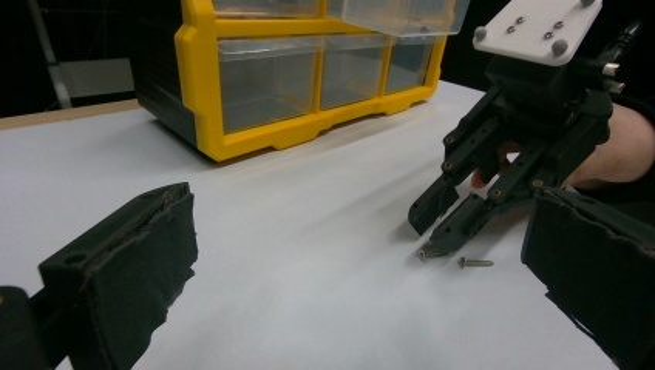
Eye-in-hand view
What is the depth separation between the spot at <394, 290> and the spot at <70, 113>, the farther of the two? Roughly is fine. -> 21 cm
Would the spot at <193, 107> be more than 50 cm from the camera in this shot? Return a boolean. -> false
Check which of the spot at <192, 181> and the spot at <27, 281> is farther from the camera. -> the spot at <192, 181>
